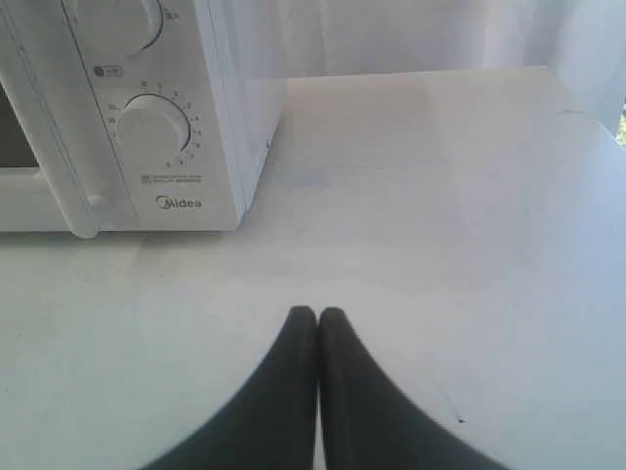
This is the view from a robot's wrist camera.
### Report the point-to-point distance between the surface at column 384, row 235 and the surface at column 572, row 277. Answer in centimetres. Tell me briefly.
Close to 13.3 cm.

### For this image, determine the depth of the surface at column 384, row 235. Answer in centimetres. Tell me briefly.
Estimated at 38.6 cm.

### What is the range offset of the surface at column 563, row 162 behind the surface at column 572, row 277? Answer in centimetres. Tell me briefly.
12.2 cm farther.

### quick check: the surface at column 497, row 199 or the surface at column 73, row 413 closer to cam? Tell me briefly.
Looks like the surface at column 73, row 413.

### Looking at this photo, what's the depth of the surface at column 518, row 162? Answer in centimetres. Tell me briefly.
Depth: 45.8 cm.

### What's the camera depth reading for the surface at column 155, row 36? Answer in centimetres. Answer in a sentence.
It's about 29.2 cm away.

